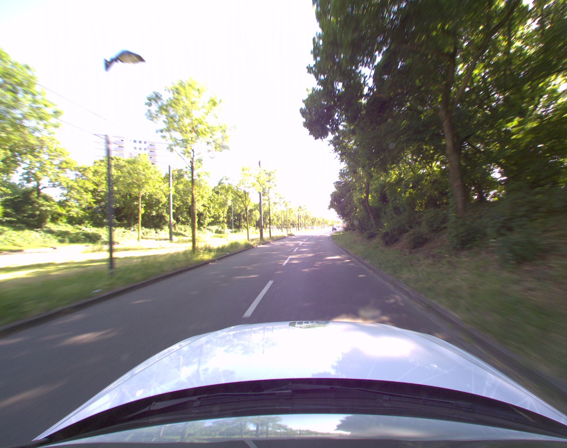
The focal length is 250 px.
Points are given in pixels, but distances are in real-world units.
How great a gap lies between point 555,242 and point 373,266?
4.84m

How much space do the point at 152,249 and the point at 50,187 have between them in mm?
14226

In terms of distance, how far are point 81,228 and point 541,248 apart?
3825 centimetres

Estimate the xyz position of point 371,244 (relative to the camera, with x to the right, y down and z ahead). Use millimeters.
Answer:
(5561, 1256, 15012)

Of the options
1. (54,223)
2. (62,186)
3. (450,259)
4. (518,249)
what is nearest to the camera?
(518,249)

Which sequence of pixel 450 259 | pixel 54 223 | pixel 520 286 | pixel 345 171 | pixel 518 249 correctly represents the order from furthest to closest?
pixel 54 223
pixel 345 171
pixel 450 259
pixel 518 249
pixel 520 286

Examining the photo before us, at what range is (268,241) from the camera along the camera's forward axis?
26.0 meters

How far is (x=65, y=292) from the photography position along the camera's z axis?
543cm

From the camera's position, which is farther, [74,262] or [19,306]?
[74,262]

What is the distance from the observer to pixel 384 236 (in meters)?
12.9

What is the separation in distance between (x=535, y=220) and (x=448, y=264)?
231 cm

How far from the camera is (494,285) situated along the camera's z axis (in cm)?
426

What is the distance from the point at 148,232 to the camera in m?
41.1

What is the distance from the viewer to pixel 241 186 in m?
20.6

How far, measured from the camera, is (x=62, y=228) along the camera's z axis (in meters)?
29.1

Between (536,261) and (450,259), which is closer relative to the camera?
(536,261)

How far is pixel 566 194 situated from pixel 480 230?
76.3 inches

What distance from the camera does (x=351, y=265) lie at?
9990mm

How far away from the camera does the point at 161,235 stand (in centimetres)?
4420

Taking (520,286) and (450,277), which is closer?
(520,286)

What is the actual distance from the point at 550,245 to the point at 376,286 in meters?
3.52

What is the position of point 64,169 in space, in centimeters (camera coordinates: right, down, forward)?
(-2138, -534, 2694)

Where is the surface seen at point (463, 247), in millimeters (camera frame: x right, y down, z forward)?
(5294, 671, 6810)
